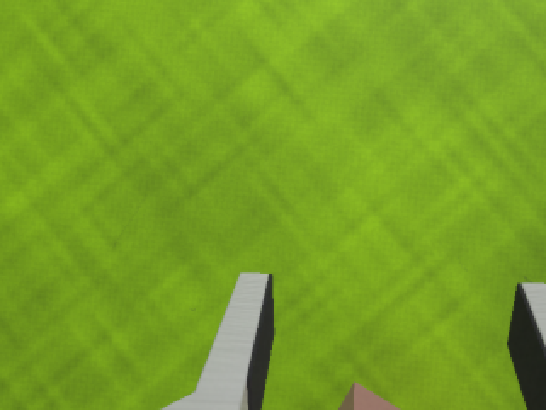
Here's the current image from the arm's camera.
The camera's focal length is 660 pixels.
distance camera the surface at (354, 99) Approximately 195 mm
depth from camera for the surface at (104, 264) Approximately 204 mm
From this vantage point, how far off is the surface at (516, 159)? Approximately 188 mm
From where this photo was taken, how far away is the surface at (497, 353)? Approximately 187 mm
please estimate depth for the surface at (295, 225) Approximately 196 mm
What's the range from the camera to the surface at (290, 140)? Approximately 197 mm
At what distance from the camera does the surface at (131, 38) appear? Approximately 204 mm
